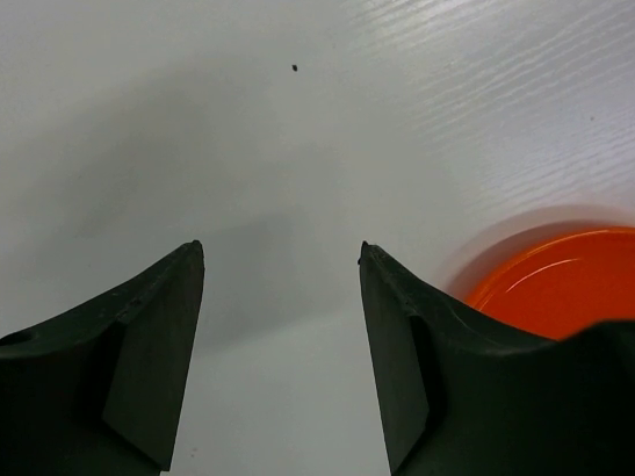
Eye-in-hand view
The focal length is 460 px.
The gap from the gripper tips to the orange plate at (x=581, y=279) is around 6.8 inches.
